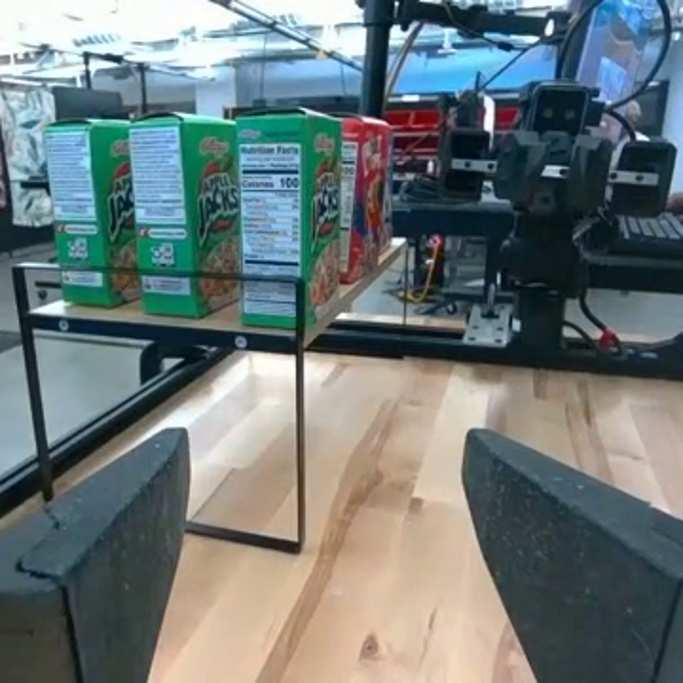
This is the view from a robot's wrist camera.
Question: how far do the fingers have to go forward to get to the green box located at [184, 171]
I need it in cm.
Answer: ~28.1 centimeters

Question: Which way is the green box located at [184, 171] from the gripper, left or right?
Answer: Left

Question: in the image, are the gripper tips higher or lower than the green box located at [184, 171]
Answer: Lower

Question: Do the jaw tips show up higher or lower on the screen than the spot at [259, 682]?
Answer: Higher

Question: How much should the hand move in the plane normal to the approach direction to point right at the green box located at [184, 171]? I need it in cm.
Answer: 6.3 centimeters to the left and 2.9 centimeters up

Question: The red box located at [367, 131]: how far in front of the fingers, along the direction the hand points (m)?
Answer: ~0.382 meters

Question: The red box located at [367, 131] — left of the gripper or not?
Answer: No

